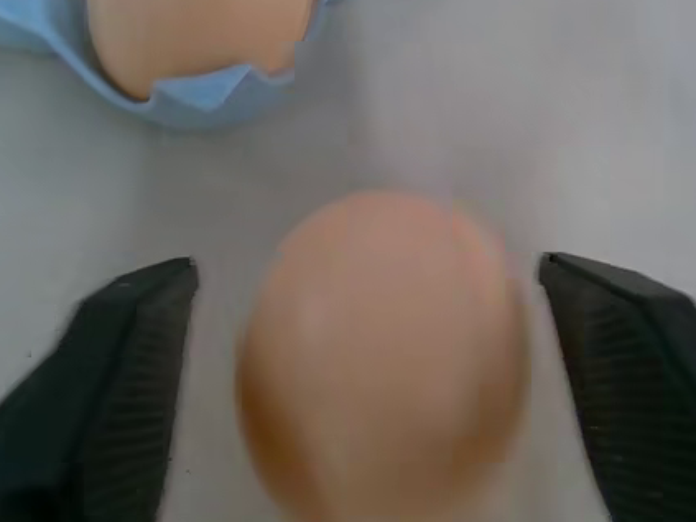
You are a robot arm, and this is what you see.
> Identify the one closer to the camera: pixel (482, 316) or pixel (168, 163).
pixel (482, 316)
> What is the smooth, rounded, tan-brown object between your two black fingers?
An egg.
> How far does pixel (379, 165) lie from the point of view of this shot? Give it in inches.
5.5
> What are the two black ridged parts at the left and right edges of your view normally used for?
They are used for gripping and holding objects.
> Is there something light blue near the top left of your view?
Yes, there is.
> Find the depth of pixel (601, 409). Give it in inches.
3.2
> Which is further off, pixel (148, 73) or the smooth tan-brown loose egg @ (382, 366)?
pixel (148, 73)
